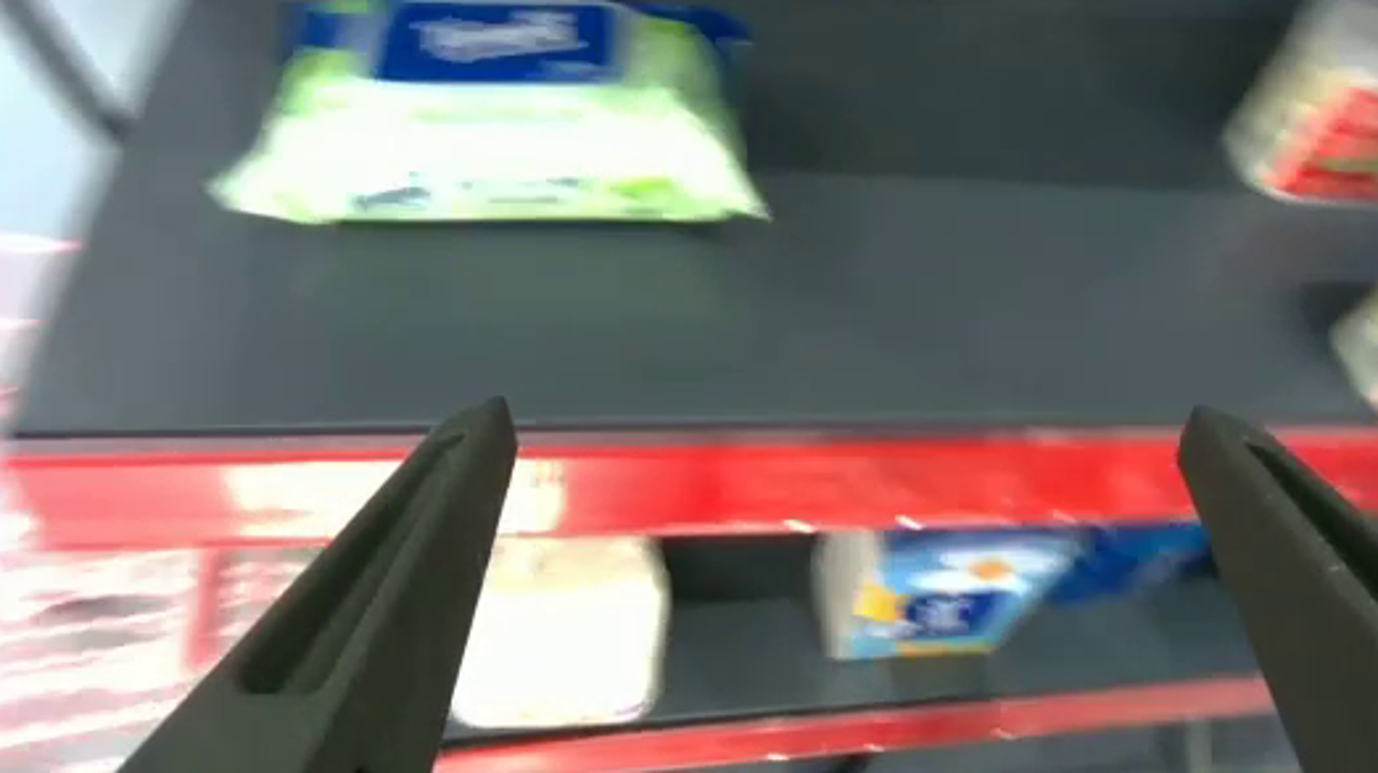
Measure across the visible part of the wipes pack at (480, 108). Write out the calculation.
Physical size ≈ 18.4 cm
Edges: (270, 108), (732, 108)
Apparent size = 732 - 270 = 462 px
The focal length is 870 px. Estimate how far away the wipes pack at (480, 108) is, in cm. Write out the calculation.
Depth = focal length × physical size / apparent size = 870 × 18.4 / 462 = 34.6 cm
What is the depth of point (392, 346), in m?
0.333
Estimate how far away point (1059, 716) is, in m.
0.758
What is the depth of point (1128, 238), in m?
0.422
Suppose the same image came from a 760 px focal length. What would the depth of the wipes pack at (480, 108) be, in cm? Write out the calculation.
Depth = focal length × physical size / apparent size = 760 × 18.4 / 462 = 30.3 cm
